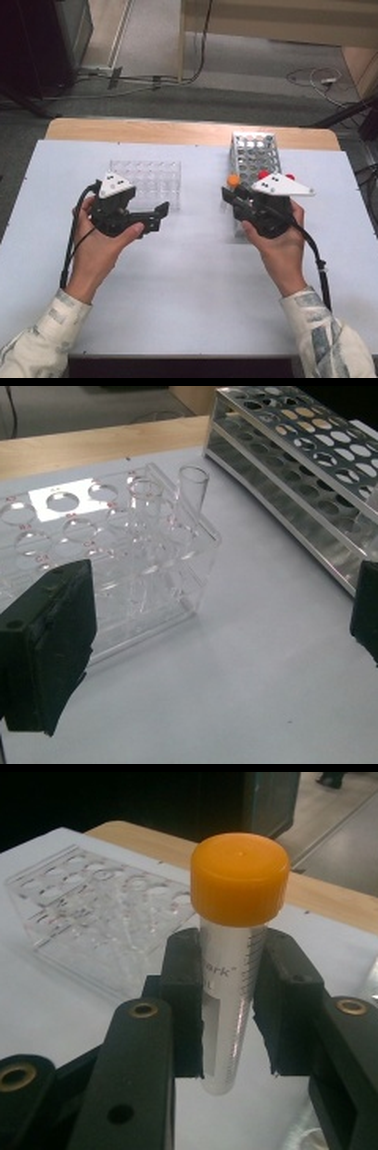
Query: Which of the two, the point at [106, 991] or the orange cap @ [237, 920], is further from the camera?
Result: Of the point at [106, 991] and the orange cap @ [237, 920], the one farther from the camera is the point at [106, 991].
Query: Please tell me the depth of the point at [377, 796] as seen from the camera.
Result: Seen from the camera, the point at [377, 796] lies at a depth of 2535 millimeters.
Query: Estimate, in the real 3D scene, the distance from the point at [8, 925] to the orange cap @ [237, 920].
Result: The distance from the point at [8, 925] to the orange cap @ [237, 920] is 360 millimeters.
Query: How far is the point at [71, 978] located from the point at [57, 834]?
Result: The 3D distance between the point at [71, 978] and the point at [57, 834] comes to 316 millimeters.
Query: Tell me whether the point at [71, 978] is closer to the camera than the point at [8, 925]. Reply YES or NO.
Result: YES
